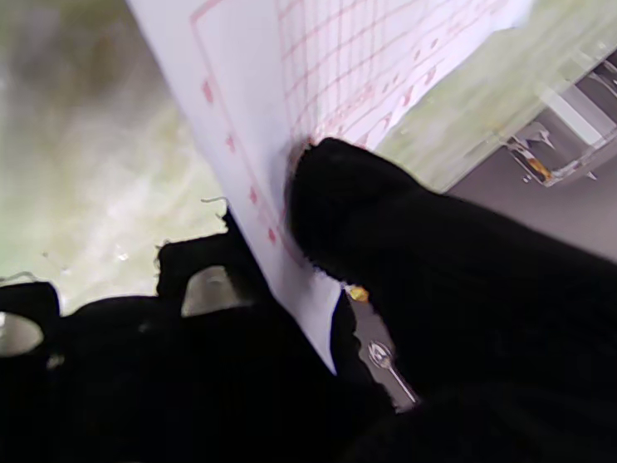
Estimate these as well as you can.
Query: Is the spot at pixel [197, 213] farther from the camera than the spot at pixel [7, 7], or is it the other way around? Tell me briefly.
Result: My answer is the spot at pixel [197, 213].
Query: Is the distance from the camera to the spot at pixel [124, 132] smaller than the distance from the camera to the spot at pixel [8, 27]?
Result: no
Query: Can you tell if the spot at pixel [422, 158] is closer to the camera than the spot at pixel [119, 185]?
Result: no
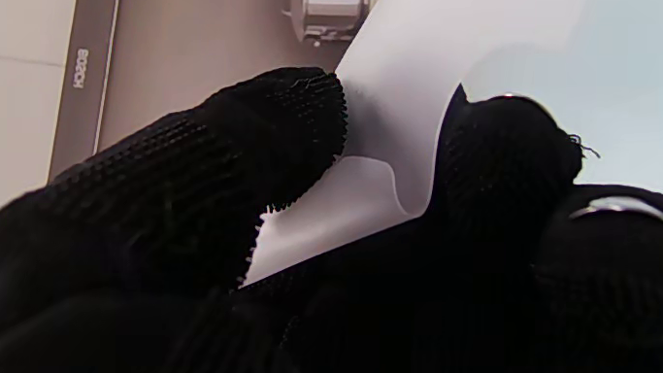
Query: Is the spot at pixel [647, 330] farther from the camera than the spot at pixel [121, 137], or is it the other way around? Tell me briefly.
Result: My answer is the spot at pixel [121, 137].
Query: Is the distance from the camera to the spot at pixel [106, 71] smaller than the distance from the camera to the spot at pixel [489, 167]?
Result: no
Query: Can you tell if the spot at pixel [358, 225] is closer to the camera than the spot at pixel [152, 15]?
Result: yes
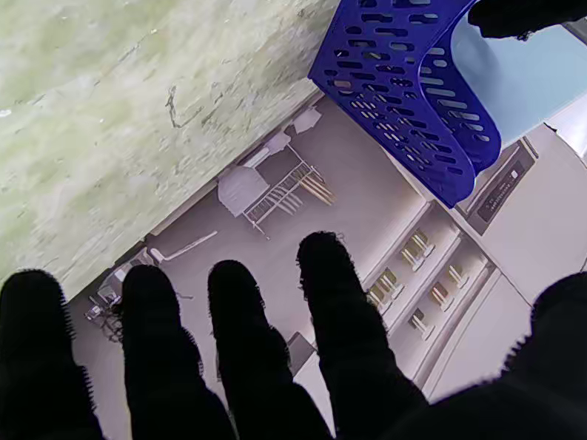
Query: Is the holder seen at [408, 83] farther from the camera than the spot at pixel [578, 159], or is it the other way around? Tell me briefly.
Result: My answer is the spot at pixel [578, 159].
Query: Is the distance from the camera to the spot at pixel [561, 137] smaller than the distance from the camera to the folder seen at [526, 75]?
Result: no
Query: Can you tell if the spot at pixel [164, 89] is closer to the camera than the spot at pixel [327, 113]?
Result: yes
